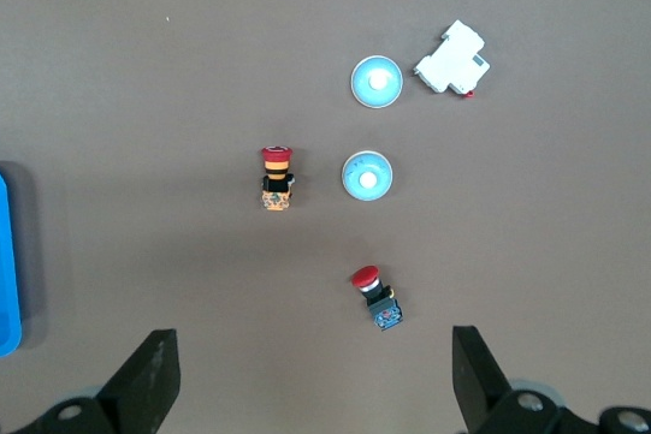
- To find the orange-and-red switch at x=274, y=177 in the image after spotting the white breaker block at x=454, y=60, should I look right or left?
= left
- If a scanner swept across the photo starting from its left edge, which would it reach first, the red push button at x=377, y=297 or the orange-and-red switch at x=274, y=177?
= the orange-and-red switch
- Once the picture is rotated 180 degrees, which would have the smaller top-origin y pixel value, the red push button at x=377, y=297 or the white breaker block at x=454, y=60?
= the red push button
